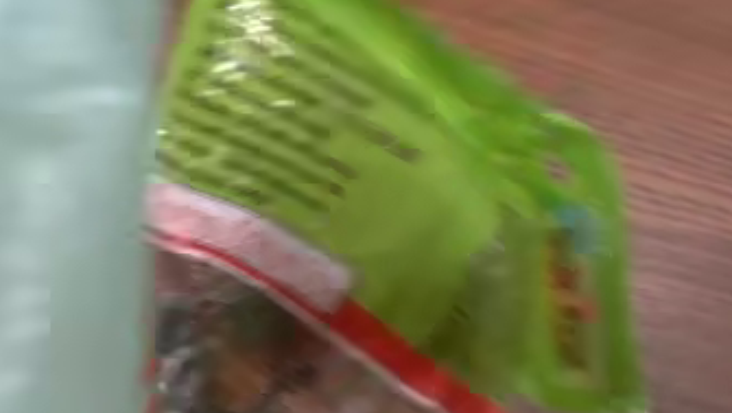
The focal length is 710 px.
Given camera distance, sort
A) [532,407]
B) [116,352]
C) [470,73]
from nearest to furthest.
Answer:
[116,352] → [470,73] → [532,407]

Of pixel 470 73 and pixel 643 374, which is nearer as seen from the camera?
pixel 470 73

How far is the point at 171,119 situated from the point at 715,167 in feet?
0.54

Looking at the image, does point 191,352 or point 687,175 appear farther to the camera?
point 687,175

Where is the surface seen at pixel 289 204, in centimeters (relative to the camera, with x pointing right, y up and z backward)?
(-1.9, 0.0, -17.6)

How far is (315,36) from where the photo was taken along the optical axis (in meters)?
0.17

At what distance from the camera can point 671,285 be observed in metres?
0.22

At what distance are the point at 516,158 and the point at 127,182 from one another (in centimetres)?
10.2

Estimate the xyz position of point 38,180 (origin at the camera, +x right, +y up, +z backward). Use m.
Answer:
(-0.076, 0.006, -0.160)

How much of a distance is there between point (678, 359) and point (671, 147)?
0.07 metres

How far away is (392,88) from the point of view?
181 millimetres

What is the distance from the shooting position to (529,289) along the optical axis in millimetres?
195

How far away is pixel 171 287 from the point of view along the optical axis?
167mm

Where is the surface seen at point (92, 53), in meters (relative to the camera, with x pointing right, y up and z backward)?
(-0.063, 0.035, -0.162)

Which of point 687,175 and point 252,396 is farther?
point 687,175

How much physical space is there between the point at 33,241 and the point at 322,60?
8.0 centimetres

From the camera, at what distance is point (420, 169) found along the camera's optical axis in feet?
0.61

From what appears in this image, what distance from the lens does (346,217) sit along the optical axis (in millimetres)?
180

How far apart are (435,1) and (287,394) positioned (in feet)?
0.35

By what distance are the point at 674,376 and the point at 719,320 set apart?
24 millimetres

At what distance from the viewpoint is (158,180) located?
16.7 centimetres

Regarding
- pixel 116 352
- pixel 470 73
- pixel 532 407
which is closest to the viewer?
pixel 116 352

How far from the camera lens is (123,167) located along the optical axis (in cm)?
16.5
